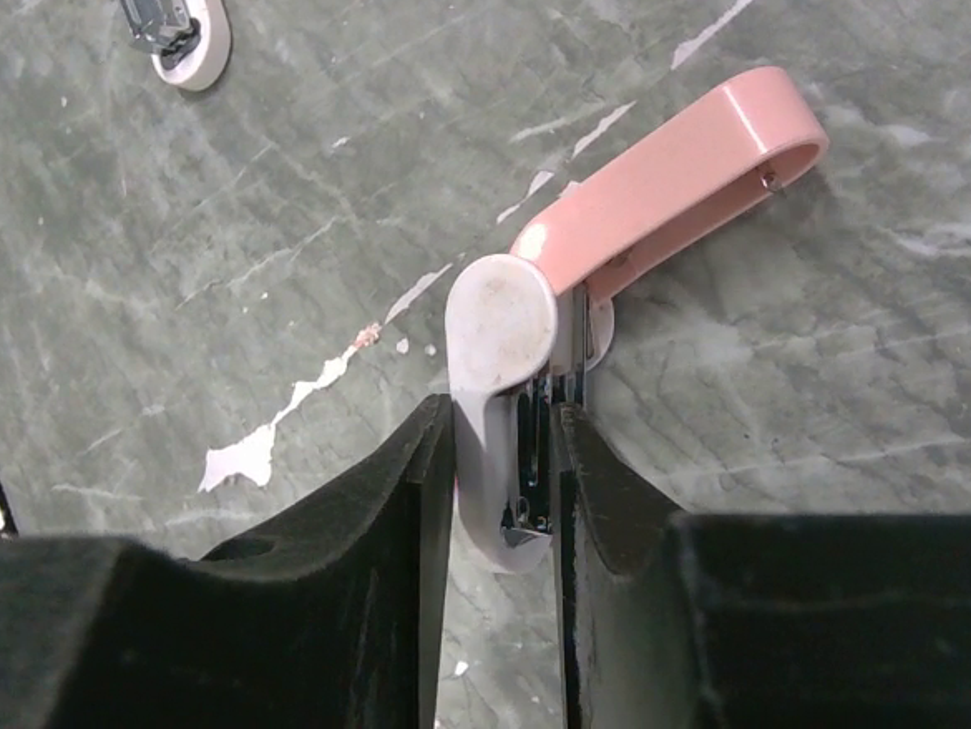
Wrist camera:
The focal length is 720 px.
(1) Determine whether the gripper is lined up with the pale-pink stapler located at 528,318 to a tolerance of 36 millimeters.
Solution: Yes.
